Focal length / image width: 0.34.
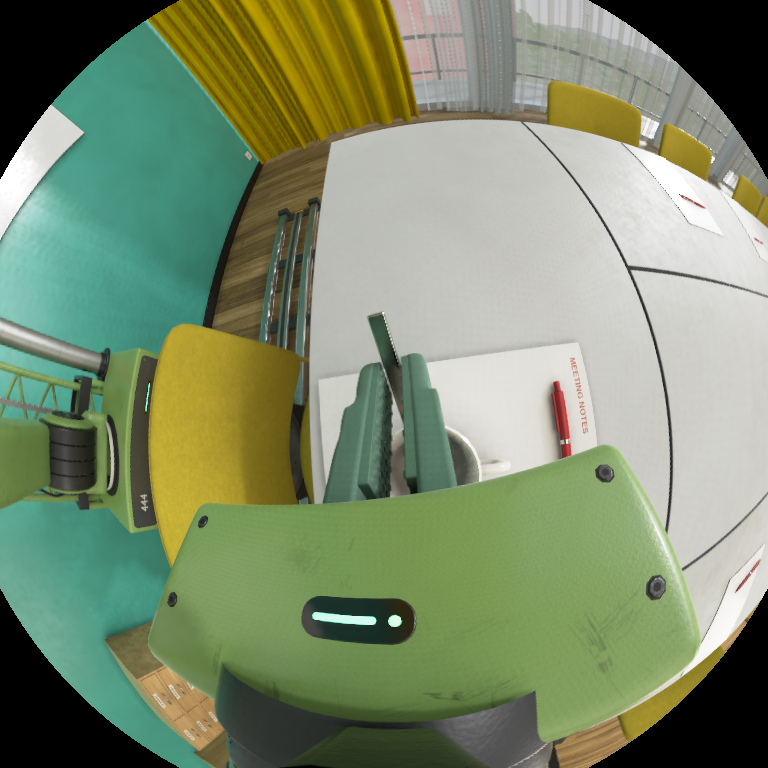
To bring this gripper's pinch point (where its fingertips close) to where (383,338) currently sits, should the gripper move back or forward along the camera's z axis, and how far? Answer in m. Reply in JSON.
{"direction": "back", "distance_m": 0.029}

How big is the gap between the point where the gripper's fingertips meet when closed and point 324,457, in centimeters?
17.2

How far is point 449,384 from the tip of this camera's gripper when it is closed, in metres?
0.126

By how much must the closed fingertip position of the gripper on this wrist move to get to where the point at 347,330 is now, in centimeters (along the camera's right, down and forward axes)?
(-4.9, -4.9, 15.3)

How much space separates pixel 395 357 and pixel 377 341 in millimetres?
12

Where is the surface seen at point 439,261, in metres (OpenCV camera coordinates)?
(0.067, -0.149, 0.290)

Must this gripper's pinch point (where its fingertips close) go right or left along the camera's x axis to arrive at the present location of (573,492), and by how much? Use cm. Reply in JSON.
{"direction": "right", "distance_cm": 2.7}

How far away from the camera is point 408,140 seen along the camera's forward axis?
0.361m

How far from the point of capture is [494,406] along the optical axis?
0.242m

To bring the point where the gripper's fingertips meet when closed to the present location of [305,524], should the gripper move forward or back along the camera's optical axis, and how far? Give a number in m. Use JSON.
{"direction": "back", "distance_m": 0.098}

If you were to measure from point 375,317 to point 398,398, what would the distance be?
0.146ft

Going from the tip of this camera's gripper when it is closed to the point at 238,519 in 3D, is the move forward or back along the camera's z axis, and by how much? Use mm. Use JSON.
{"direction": "back", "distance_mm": 94}

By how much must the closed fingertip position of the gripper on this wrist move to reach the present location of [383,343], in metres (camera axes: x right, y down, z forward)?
(-0.007, -0.006, -0.028)

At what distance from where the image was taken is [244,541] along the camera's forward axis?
4.5 cm

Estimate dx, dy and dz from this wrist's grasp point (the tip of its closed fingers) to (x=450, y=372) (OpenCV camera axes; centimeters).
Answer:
(6.0, 0.1, 11.3)

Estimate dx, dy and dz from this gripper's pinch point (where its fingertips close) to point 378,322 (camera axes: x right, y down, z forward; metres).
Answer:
(-0.009, -0.014, -0.033)

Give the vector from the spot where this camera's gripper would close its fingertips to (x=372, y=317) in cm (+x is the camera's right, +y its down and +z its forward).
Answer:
(-1.2, -1.6, -3.5)

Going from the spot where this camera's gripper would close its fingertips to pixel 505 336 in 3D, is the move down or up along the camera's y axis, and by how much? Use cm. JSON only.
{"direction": "up", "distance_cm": 3.8}

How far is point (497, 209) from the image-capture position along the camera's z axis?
28.8cm
